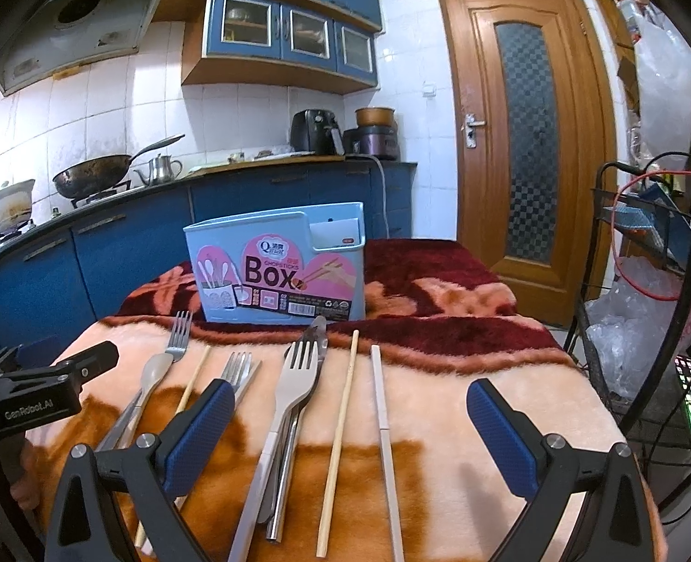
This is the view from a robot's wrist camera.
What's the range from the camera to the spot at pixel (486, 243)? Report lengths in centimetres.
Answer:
132.2
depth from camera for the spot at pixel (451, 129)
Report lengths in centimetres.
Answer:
130.0
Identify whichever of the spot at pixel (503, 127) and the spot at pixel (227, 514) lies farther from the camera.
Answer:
spot at pixel (503, 127)
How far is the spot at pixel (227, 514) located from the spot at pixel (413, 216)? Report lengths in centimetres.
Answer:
170.7
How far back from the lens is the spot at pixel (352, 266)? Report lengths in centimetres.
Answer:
26.4
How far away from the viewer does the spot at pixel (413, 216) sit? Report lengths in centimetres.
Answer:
165.6
